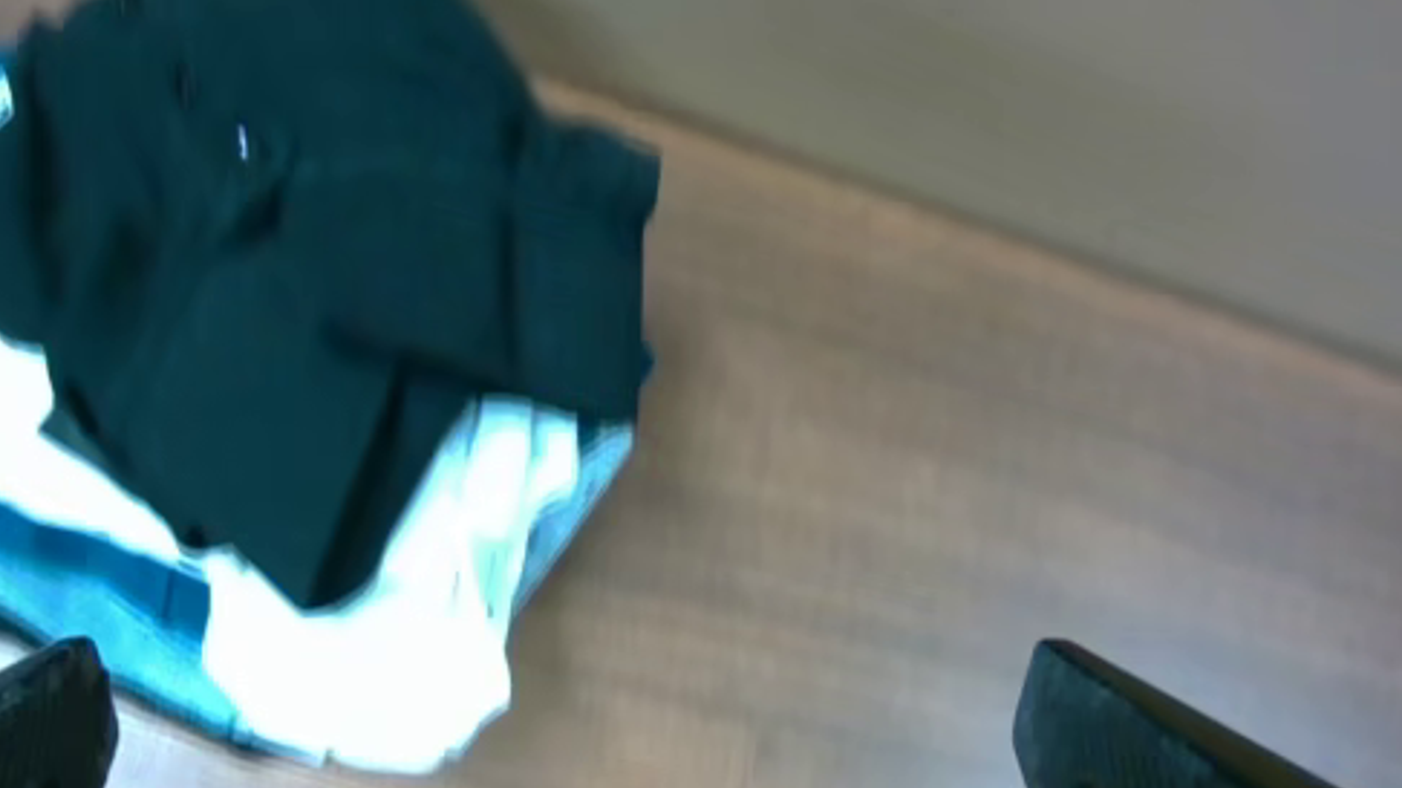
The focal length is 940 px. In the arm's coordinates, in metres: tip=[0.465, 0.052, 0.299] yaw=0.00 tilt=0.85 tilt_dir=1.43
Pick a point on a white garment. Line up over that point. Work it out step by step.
White garment: pixel (362, 682)
Where the gripper would land: (454, 713)
Gap right in the image ~ -0.027 m
Gap up in the image ~ 0.007 m
Image right, in the arm's axes = (cos(yaw), sin(yaw)) = (cos(0.00), sin(0.00)) = (1.000, 0.000)
Image up, in the arm's axes = (-sin(yaw), cos(yaw)) = (0.000, 1.000)
Move = gap right * image right + gap up * image up = -0.027 * (1.000, 0.000) + 0.007 * (0.000, 1.000) = (-0.027, 0.007) m
Target = tip + move = (0.465, 0.052) + (-0.027, 0.007) = (0.438, 0.059) m
Length of the move = sqrt((-0.027)**2 + 0.007**2) = 0.028 m
Lined up already (within 0.02 m)? 0.028 >= 0.02, so no
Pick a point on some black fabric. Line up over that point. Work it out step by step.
Black fabric: pixel (278, 212)
Where the gripper would land: (454, 713)
Gap right in the image ~ -0.060 m
Gap up in the image ~ 0.128 m
Image right, in the arm's axes = (cos(yaw), sin(yaw)) = (cos(0.00), sin(0.00)) = (1.000, 0.000)
Image up, in the arm's axes = (-sin(yaw), cos(yaw)) = (0.000, 1.000)
Move = gap right * image right + gap up * image up = -0.060 * (1.000, 0.000) + 0.128 * (0.000, 1.000) = (-0.060, 0.128) m
Target = tip + move = (0.465, 0.052) + (-0.060, 0.128) = (0.405, 0.180) m
Length of the move = sqrt((-0.060)**2 + 0.128**2) = 0.141 m
Lined up already (within 0.02 m)? 0.141 >= 0.02, so no
